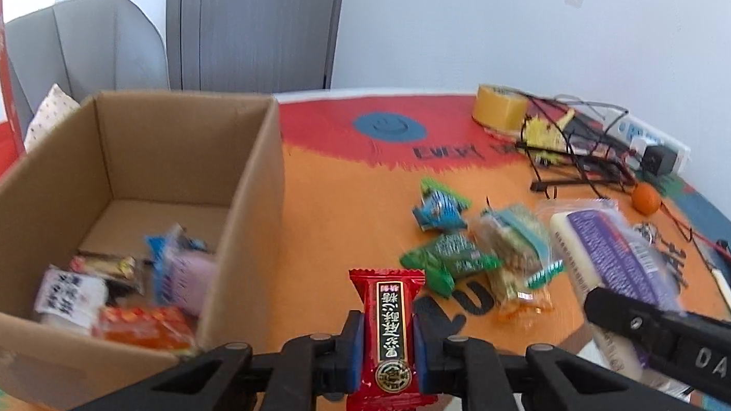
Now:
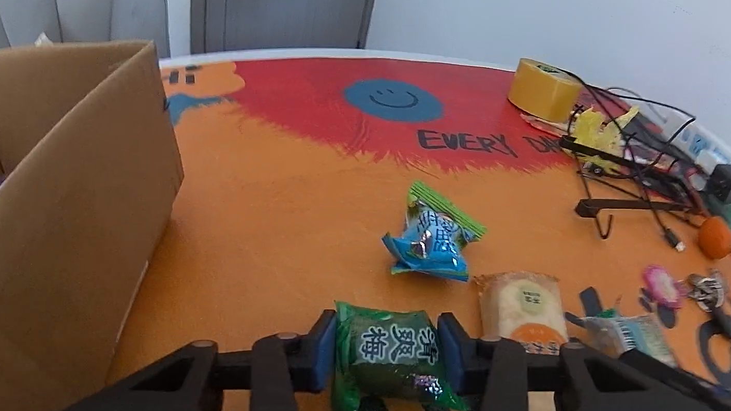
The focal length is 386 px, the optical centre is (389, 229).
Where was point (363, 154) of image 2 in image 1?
[380, 166]
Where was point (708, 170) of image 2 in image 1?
[640, 152]
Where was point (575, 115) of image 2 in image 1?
[525, 123]
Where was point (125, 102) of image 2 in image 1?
[274, 132]
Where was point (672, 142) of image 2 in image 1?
[608, 133]
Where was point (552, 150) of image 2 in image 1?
[510, 152]
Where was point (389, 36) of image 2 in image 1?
[355, 67]
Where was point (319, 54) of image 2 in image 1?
[324, 95]
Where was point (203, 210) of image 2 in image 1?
[288, 207]
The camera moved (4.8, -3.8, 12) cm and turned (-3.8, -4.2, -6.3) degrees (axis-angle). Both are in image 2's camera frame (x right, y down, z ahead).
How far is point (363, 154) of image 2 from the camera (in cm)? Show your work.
Match in image 1: (380, 166)
Lens distortion: small
Corrected for the turn = (380, 166) rotated by (3.8, 4.2, 6.3) degrees = (417, 140)
Disparity in x = 417 - 363 = 54 px
Pixels from centre = 417 - 389 = 28 px
Depth = (focal length * move right - pixels from centre * move ahead) / disparity = (386 * 4.8 - 28 * 12) / 54 = (1852.8 - 336) / 54 = 1516.8 / 54 = 28.1 cm
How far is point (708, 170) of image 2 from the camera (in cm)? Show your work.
Match in image 1: (640, 152)
Lens distortion: too large to triangulate
Depth: about 37.7 cm
